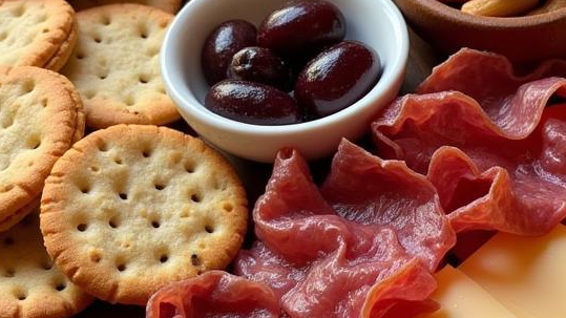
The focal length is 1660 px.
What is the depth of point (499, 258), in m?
0.537
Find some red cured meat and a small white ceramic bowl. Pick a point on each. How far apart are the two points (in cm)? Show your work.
Red cured meat: pixel (499, 141), depth ≈ 57.3 cm
Small white ceramic bowl: pixel (254, 7), depth ≈ 60.5 cm
Difference across the image ≈ 10.0 cm
Depth difference = 60.5 − 57.3 = 3.2 cm
Total distance = √(difference across the image² + depth difference²) = √(10.0² + 3.2²) = 10.5 cm
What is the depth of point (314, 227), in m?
0.541
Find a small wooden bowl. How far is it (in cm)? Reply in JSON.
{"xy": [514, 28], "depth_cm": 57.7}
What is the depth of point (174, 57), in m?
0.577
